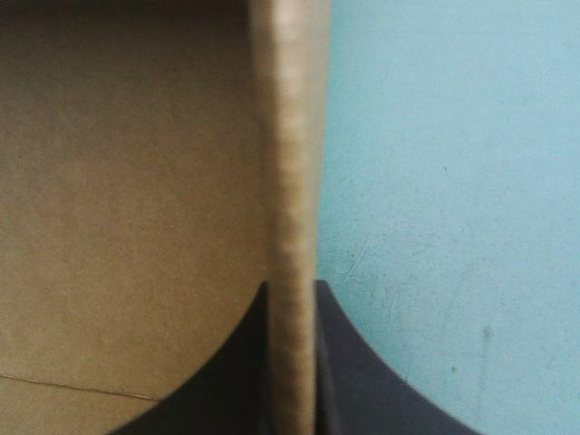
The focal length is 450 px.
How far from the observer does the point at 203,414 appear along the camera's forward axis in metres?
0.063

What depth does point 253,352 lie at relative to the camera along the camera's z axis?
0.272 ft

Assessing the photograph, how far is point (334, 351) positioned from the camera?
0.084 m

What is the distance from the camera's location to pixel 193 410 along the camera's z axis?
0.064m
